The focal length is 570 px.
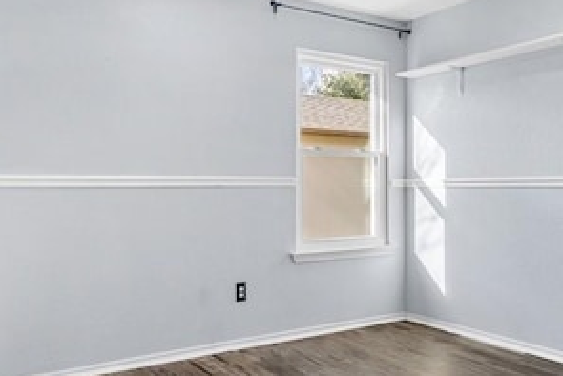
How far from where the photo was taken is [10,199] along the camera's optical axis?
3.24 metres

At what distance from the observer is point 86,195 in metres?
3.45

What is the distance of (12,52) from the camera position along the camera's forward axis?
128 inches

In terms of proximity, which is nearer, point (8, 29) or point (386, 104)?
point (8, 29)

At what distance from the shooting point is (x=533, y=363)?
3355mm

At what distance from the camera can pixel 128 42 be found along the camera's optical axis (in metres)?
3.59

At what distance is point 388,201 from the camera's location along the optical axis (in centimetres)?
462

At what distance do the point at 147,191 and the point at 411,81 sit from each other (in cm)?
230

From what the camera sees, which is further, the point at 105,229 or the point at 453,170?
the point at 453,170

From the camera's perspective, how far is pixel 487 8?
395cm

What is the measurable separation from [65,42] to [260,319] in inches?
83.0

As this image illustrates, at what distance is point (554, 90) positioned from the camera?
3.47m

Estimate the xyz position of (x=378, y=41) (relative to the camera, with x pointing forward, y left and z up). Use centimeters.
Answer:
(457, -79, 116)

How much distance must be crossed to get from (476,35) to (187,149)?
2.17 m

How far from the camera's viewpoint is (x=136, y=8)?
3.63 metres

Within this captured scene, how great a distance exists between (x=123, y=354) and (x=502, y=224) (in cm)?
258

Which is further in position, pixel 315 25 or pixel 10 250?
pixel 315 25

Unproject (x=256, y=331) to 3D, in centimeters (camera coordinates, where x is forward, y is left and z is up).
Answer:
(395, 16, -99)

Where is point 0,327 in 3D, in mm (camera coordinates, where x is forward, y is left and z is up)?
(3179, 1478, -749)

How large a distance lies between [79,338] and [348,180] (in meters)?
2.23

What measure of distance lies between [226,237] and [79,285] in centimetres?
95
